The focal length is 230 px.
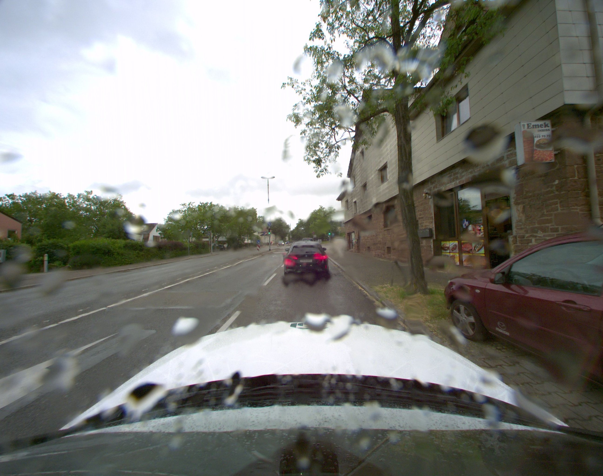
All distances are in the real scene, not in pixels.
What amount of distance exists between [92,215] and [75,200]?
488 cm

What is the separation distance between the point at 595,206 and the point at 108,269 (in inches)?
878

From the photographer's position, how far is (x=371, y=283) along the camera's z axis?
7222 millimetres

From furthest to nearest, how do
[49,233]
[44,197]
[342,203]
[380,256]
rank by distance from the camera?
1. [44,197]
2. [49,233]
3. [342,203]
4. [380,256]

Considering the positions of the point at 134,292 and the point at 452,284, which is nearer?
the point at 452,284

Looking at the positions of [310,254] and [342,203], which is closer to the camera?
[310,254]

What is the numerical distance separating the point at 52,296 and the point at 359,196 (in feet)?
59.3

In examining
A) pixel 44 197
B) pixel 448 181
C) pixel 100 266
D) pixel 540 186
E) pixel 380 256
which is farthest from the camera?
pixel 44 197

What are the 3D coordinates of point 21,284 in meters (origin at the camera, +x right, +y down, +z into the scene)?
(-12.81, 2.11, 10.17)

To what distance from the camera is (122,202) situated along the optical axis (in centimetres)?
5639

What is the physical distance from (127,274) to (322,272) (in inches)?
422

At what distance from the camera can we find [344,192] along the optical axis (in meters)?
23.3

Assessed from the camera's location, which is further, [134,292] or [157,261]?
[157,261]

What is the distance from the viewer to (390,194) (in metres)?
12.6

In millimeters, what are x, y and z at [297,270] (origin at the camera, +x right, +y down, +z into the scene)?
(-333, 1274, 8709)

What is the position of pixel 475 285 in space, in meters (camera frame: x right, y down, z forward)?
(2.24, 0.64, 2.99)

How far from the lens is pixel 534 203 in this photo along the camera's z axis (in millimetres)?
5236

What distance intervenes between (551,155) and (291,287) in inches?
307

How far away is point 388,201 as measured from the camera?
13555mm

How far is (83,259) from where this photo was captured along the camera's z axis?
15.2 meters

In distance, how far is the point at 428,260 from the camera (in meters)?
9.47

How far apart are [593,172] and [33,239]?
2126 inches

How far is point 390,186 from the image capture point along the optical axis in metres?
12.6
